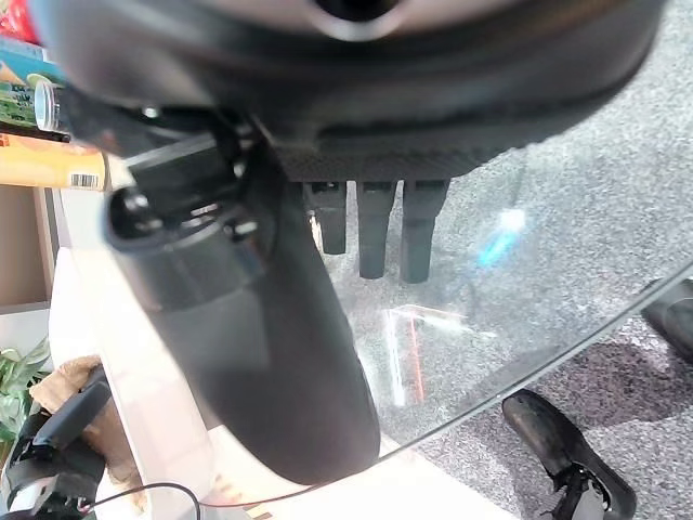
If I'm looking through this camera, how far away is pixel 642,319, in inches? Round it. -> About 17in.
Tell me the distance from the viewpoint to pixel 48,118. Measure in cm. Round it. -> Looks like 47cm.
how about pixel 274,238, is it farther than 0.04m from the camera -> Yes
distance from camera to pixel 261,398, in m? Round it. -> That's 0.08m.
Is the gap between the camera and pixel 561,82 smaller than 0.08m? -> Yes
